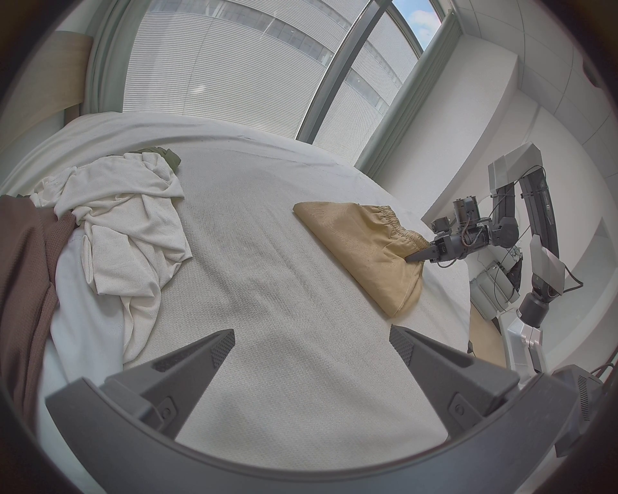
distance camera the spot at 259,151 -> 20.3 inches
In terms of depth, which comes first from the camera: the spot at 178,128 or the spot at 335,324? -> the spot at 335,324
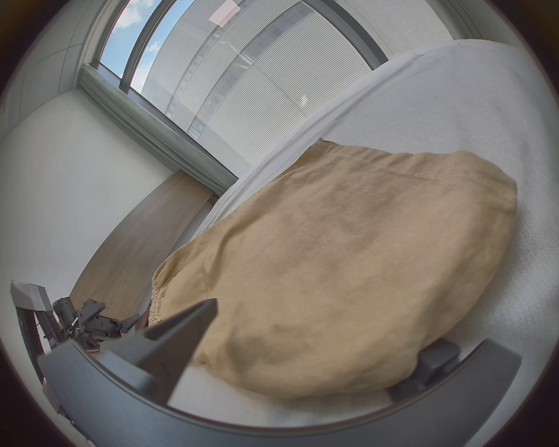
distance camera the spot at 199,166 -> 43.8 inches
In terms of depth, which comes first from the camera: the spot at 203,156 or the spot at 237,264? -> the spot at 237,264
